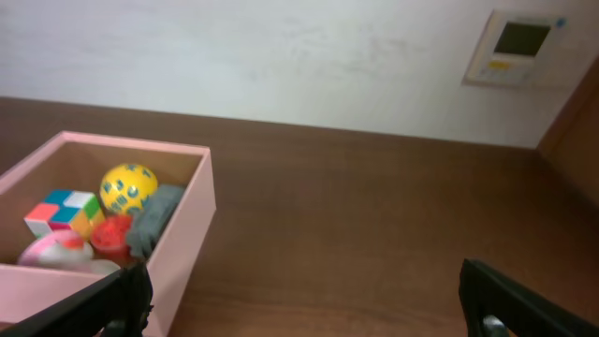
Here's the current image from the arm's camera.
If the gripper were to line up with the colourful puzzle cube located at column 69, row 211, would it shift left or right?
left

In the direction the fingers point, how far is the colourful puzzle cube located at column 69, row 211 ahead of the jaws? Give it in inches.
8.5in

